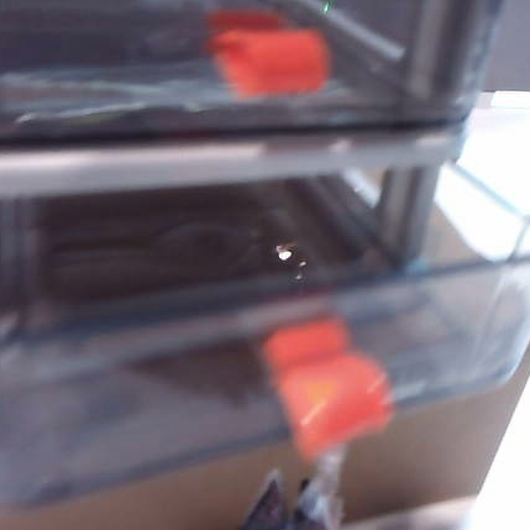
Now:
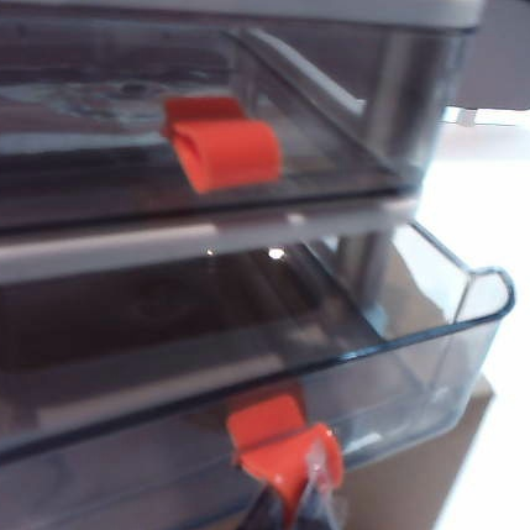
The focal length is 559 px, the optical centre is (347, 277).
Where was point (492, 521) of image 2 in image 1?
out of view
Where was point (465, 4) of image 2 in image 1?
out of view
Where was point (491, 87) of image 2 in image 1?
[509, 67]
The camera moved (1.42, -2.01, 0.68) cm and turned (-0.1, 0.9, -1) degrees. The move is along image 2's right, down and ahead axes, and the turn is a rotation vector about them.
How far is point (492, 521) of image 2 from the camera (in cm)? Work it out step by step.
Match in image 1: out of view, so can't triangulate
Estimated depth ≈ 24.2 cm
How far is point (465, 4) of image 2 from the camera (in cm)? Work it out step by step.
Match in image 1: out of view, so can't triangulate
Estimated depth ≈ 10.6 cm
